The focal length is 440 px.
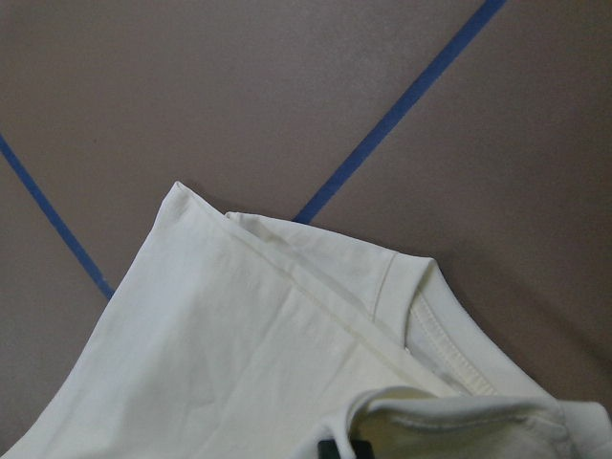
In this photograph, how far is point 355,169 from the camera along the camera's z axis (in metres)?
0.287

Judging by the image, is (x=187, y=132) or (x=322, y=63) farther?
(x=187, y=132)

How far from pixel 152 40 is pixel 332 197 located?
8.25 inches

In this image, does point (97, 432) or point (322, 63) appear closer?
point (322, 63)

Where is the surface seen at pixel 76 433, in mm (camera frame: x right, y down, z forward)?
(-178, 159, 341)

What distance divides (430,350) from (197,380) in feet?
0.526

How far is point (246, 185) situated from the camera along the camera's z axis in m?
0.315

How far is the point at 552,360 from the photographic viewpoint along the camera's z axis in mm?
235

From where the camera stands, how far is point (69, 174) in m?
0.379

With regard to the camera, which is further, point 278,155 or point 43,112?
point 43,112

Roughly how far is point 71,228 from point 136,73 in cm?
14.0

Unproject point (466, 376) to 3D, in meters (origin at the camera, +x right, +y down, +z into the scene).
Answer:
(0.088, 0.082, 0.243)

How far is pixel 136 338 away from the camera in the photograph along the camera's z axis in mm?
331

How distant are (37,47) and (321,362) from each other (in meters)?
0.390

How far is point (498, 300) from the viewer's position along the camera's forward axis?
248mm

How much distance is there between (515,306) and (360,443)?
0.422 feet

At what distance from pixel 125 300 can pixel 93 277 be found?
0.040 meters

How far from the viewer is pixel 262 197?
0.309 m

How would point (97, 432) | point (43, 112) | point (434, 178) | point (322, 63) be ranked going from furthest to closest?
point (43, 112), point (97, 432), point (322, 63), point (434, 178)

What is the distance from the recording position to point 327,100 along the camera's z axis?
0.300m

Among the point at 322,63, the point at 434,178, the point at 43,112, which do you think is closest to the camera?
the point at 434,178

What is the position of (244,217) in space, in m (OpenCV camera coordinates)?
(-0.044, -0.007, 0.308)

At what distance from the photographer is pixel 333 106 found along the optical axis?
0.978 ft
